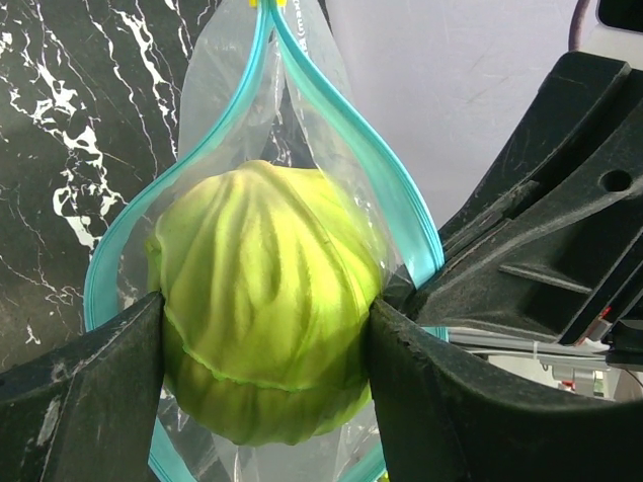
As far as I can tell, the point at <546, 449> is 5 centimeters from the camera.
As far as I can tell, the green round fruit at <265, 292> is 12 centimeters from the camera.
As far as I can tell, the teal zipper at <336, 119> is 14 centimeters from the camera.
As far as I can tell, the point at <622, 291> is 18 centimeters from the camera.
As far as I can tell, the point at <531, 24> is 63 centimeters from the camera.
